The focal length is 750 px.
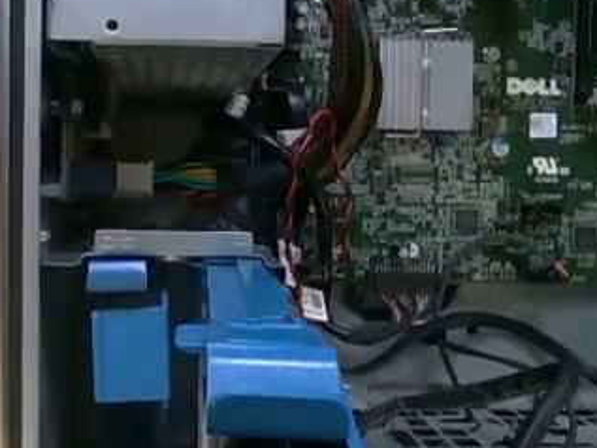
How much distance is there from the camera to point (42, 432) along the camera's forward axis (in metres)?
0.20

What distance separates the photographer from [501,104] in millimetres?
366

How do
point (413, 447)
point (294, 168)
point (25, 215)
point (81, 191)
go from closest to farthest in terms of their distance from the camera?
1. point (25, 215)
2. point (81, 191)
3. point (294, 168)
4. point (413, 447)

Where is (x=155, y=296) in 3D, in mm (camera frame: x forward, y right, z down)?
(206, -40, 20)

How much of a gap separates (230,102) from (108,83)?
98 millimetres

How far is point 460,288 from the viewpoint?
378mm

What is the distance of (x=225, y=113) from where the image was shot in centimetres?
32.3

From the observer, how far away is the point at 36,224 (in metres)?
0.19

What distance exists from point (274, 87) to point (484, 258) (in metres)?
0.13

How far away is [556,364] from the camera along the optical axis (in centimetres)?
38.3

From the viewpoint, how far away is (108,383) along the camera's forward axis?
7.99 inches

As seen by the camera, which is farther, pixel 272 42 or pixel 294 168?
pixel 294 168

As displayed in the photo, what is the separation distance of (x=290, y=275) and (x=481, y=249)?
0.375 ft

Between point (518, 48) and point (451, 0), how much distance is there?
0.04 meters

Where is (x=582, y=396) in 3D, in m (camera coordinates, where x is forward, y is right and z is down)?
(0.383, 0.135, 0.083)

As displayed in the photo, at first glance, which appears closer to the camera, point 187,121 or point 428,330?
point 187,121

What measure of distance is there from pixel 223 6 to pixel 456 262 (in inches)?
8.25

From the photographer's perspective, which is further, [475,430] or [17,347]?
[475,430]

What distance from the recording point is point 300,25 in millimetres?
336

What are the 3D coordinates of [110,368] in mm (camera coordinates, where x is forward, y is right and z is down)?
(203, -52, 40)

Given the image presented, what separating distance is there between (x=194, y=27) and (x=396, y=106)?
0.564 feet

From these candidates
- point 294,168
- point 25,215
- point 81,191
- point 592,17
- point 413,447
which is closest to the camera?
point 25,215

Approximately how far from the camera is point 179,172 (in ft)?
0.90
